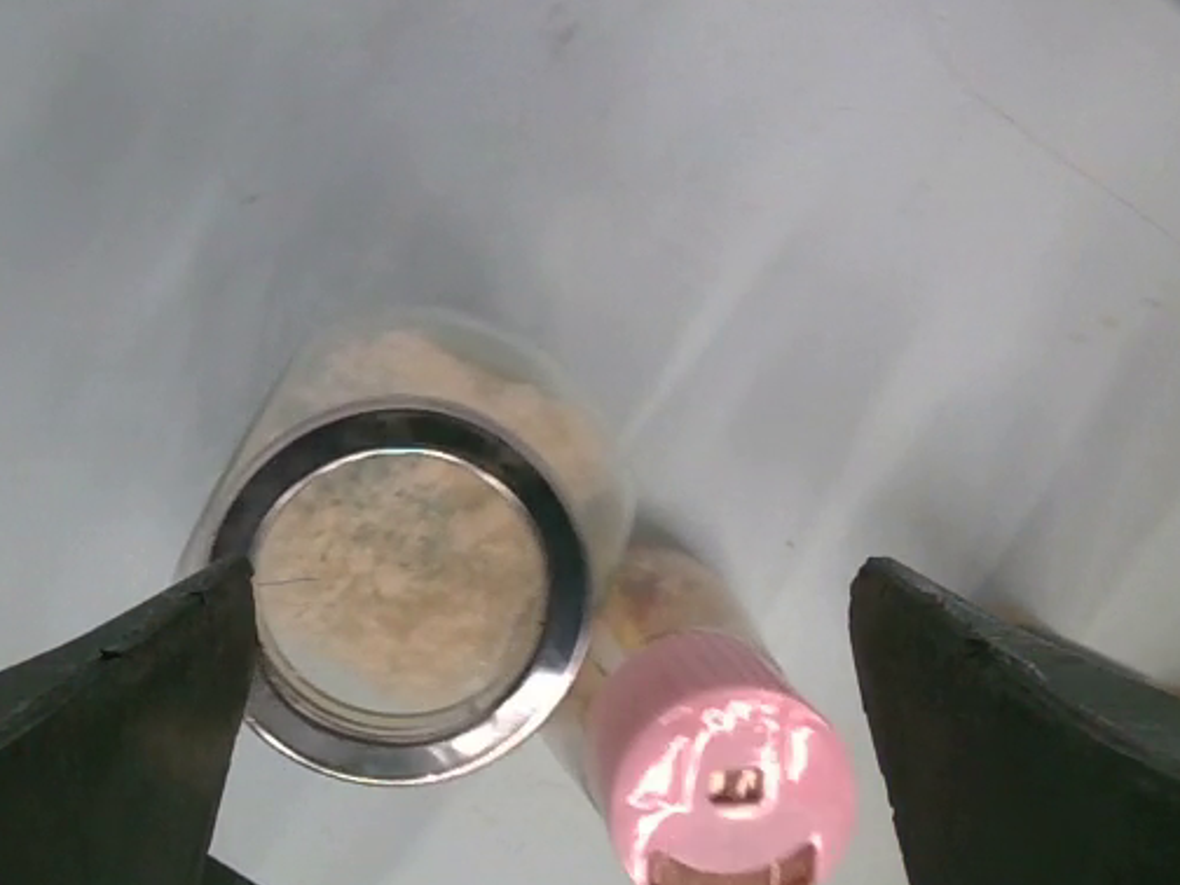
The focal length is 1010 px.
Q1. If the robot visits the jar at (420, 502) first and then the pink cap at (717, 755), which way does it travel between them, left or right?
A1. right

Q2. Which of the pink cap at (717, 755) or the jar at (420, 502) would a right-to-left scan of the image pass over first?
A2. the pink cap

